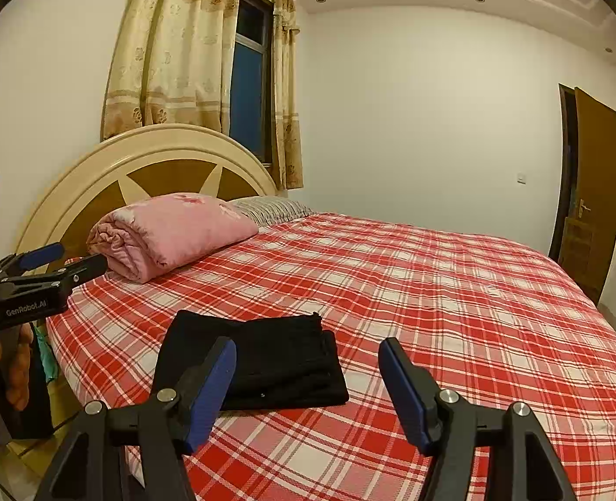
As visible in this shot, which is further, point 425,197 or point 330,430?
point 425,197

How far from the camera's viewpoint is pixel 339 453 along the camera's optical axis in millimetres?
261

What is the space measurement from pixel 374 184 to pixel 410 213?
0.405m

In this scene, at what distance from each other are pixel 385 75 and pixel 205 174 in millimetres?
1835

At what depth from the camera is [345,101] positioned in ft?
7.195

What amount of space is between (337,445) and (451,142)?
7.746ft

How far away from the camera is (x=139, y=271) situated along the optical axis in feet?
2.160

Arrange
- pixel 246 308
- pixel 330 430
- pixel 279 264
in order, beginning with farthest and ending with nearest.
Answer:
pixel 279 264 > pixel 246 308 > pixel 330 430

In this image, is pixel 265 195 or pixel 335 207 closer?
pixel 265 195

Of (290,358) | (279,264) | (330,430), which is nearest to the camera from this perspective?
(330,430)

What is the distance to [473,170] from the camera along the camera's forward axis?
1.909 m

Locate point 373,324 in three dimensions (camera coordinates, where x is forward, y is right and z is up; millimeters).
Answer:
(550, 143, -157)

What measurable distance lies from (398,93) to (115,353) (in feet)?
8.387

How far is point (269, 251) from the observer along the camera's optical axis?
0.950m

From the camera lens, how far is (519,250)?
1.101m

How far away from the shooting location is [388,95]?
6.676ft

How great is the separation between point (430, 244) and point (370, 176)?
1.303 meters

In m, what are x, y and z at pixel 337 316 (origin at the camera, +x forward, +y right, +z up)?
(0.574, 0.066, -0.144)

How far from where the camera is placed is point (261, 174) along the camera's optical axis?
1811 millimetres

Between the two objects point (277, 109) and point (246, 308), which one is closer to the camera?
point (246, 308)

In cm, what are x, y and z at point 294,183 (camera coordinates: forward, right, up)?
(204.4, -10.4, 52.4)

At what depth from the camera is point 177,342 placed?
40.1 cm

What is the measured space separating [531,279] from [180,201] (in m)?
1.334
